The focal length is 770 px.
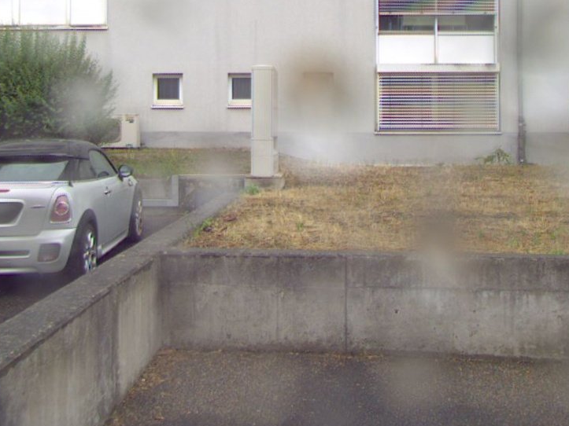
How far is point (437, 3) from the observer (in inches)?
684

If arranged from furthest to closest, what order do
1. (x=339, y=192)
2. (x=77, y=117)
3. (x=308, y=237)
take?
(x=77, y=117)
(x=339, y=192)
(x=308, y=237)

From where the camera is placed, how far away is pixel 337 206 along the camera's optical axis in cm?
834

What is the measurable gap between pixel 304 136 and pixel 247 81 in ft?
21.3

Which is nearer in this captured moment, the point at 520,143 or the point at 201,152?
the point at 201,152

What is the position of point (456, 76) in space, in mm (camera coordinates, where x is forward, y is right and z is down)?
(17312, 3801, -2935)

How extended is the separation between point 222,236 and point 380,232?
1293 mm

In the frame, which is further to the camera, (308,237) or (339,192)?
(339,192)

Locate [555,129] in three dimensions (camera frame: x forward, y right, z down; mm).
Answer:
(17612, 6006, -1836)

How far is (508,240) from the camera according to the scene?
6.12m

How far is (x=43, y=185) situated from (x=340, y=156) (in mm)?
9011

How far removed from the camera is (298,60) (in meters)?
17.1

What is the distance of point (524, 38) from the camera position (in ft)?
57.0

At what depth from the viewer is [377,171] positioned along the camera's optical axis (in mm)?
12490

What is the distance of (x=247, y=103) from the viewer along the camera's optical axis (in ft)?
35.9

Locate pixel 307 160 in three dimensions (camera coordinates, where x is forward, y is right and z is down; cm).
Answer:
(1400, 40, -92)

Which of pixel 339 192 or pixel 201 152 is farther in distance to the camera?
pixel 201 152

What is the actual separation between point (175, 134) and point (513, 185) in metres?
8.69

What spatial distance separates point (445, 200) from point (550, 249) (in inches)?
128

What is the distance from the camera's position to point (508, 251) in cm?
528

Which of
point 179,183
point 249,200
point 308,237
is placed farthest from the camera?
point 179,183

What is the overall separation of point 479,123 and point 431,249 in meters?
12.8

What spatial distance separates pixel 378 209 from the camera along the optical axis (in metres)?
7.91
